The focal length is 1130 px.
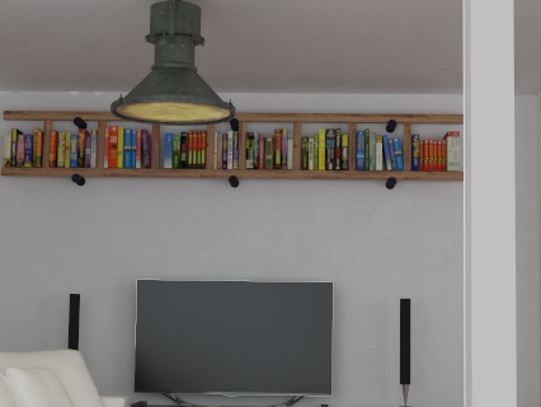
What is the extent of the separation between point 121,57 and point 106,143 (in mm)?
866

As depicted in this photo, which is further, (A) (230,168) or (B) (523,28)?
(A) (230,168)

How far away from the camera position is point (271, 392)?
695cm

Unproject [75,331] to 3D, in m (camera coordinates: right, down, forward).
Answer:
(-1.21, 0.79, 6.98)

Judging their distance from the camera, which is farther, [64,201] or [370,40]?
[64,201]

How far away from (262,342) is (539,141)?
2182 millimetres

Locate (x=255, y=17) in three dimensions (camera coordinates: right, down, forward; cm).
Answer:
(-7, -92, 561)

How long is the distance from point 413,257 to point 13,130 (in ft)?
8.82

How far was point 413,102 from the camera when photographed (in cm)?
733

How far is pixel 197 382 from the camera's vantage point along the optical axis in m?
6.97

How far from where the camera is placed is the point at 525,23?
5.67m

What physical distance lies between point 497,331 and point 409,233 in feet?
16.5

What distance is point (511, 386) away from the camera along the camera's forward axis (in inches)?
87.0

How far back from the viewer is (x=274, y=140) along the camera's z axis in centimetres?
718

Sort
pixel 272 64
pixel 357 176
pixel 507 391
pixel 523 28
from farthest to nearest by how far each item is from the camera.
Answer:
pixel 357 176
pixel 272 64
pixel 523 28
pixel 507 391

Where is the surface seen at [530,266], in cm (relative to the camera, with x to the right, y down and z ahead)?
(165, 40, 719)

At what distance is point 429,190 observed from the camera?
7.26m

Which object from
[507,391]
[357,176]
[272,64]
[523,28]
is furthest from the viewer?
[357,176]

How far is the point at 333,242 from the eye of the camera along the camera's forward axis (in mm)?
7242

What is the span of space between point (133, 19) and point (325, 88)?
6.05 feet

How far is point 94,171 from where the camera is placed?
7.19 metres

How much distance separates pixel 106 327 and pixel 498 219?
5.25 meters

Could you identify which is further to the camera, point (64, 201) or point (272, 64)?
point (64, 201)
